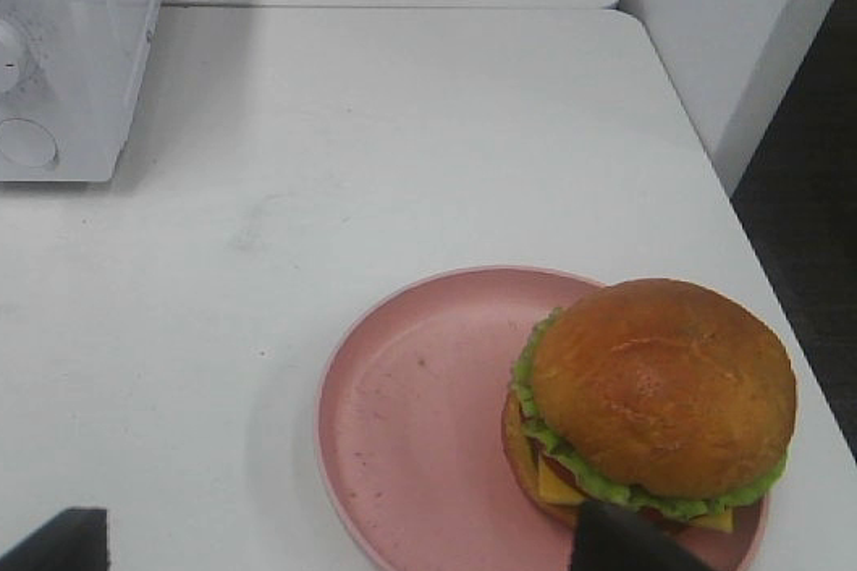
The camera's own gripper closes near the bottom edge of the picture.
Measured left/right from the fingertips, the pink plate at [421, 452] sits five centimetres right.
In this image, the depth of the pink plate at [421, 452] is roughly forty centimetres.
